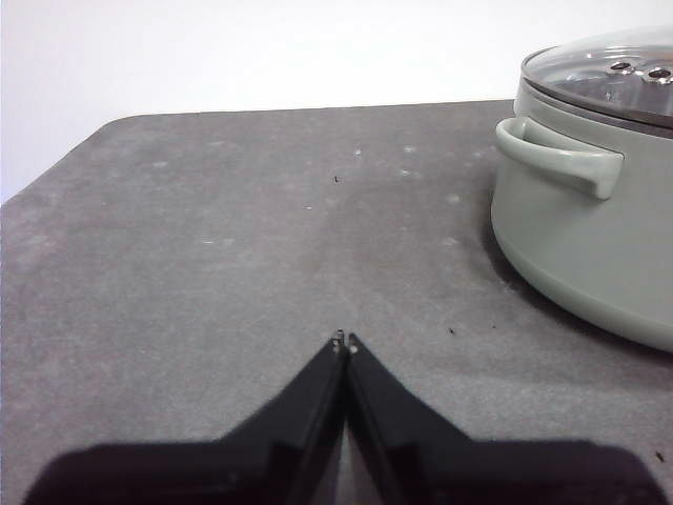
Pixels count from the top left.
Distance from point 49,220 to point 31,421 (inches)? 10.2 inches
Distance from point 213,279 to point 259,327 (inches)? 2.8 inches
Distance from point 378,244 to point 505,395 (inches)? 6.9 inches
What's nearer the camera in this picture, point 259,327 or point 49,220? Point 259,327
Which one's further back, point 31,421 or point 213,279? Point 213,279
What's the distance from my viewpoint to point 378,244 (inches)? 15.9 inches
Give me the range from the camera to point 505,395. (Unit: inches) 10.3 inches
What distance separates point 257,47 from the camera (inches)? 27.8 inches
